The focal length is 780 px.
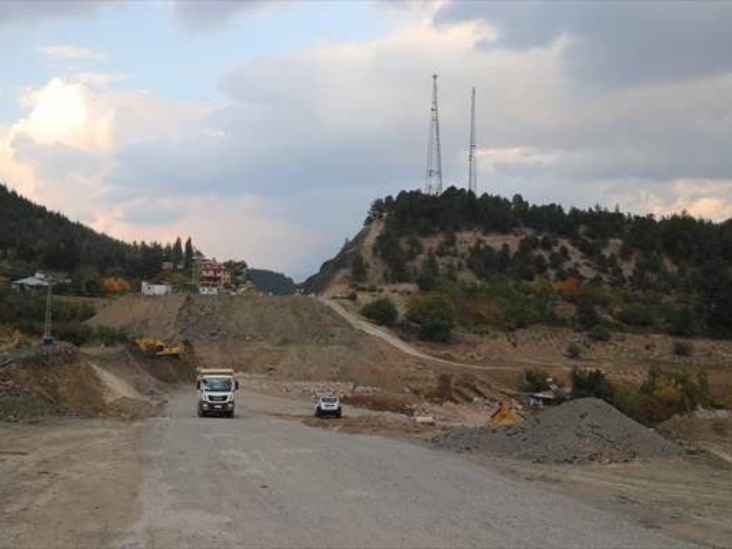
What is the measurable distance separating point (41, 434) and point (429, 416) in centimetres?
2711

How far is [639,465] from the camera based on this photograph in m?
22.9

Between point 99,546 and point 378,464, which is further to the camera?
point 378,464

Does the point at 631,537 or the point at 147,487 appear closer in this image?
the point at 631,537

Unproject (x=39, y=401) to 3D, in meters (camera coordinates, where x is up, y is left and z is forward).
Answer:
(-5.63, 14.47, 34.19)

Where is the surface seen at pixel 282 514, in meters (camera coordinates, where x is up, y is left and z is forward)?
(-4.48, 1.57, 14.52)

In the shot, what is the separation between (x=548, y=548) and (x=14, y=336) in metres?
51.8

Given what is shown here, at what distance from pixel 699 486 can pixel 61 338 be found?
2247 inches

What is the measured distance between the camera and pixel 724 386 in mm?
65424

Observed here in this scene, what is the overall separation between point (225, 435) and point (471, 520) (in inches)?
645

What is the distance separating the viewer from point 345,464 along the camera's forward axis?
21.4 m

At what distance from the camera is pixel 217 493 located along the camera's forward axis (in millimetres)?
16621

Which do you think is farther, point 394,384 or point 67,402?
point 394,384

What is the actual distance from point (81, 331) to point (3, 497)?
176ft

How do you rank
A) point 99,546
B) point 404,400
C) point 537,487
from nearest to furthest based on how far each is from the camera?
point 99,546, point 537,487, point 404,400

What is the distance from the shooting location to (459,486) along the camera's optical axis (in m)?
18.1

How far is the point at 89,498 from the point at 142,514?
234 centimetres

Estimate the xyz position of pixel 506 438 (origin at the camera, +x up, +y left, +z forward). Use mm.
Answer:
(-5474, -4665, 26078)

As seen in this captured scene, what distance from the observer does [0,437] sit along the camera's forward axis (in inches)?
1061

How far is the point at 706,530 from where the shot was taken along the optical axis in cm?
1513

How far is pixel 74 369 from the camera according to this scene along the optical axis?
41879 mm

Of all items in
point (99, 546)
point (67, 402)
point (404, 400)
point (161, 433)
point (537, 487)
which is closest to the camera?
point (99, 546)

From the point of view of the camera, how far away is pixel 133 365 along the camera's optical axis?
58.6m
